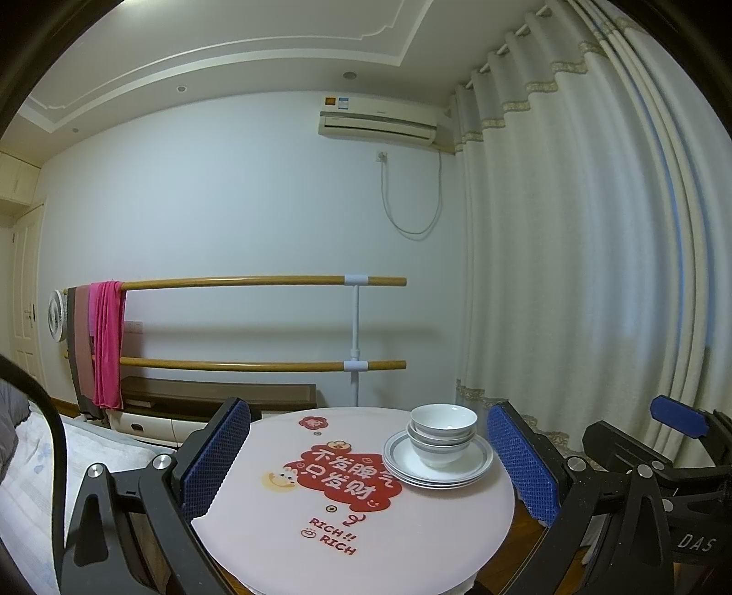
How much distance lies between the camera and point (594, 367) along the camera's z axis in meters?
0.74

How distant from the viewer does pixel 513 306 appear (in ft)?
3.88

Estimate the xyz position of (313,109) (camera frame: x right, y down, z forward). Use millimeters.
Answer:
(-330, -1394, 1503)

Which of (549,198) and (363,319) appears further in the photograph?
(363,319)

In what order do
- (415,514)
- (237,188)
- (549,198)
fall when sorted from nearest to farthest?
(415,514) < (549,198) < (237,188)

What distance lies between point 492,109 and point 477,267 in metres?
0.91

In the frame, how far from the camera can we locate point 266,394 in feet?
4.47

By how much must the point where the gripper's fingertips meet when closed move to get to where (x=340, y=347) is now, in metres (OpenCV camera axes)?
(-0.139, 0.143, 1.600)

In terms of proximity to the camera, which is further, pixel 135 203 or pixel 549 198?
pixel 135 203

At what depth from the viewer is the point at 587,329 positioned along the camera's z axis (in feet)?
2.56

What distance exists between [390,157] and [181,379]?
1883 millimetres

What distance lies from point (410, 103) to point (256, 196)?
1214 mm

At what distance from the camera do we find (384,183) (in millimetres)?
1651

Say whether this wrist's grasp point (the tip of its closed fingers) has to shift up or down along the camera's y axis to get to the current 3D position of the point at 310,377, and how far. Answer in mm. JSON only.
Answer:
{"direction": "down", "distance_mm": 304}

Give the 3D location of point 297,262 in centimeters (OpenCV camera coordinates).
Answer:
(-38.5, -32.4, 162.4)

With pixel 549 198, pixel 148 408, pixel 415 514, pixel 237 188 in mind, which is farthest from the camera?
pixel 237 188

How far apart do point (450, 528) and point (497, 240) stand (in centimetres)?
129.6

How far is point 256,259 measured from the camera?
5.178 feet

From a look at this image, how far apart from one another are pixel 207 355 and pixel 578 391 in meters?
1.94

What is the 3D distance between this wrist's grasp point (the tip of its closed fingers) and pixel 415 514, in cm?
29.6

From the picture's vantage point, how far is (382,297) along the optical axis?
1.75 meters

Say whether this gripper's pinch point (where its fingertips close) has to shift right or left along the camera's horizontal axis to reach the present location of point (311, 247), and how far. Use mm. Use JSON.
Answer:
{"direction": "left", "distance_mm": 305}

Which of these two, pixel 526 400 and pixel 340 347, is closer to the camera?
pixel 526 400

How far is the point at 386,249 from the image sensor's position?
1.71m

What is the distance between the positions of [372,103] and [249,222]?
3.598ft

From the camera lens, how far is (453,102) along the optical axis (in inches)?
56.45

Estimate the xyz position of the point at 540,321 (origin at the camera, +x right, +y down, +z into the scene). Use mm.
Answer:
(733, 16, 1011)
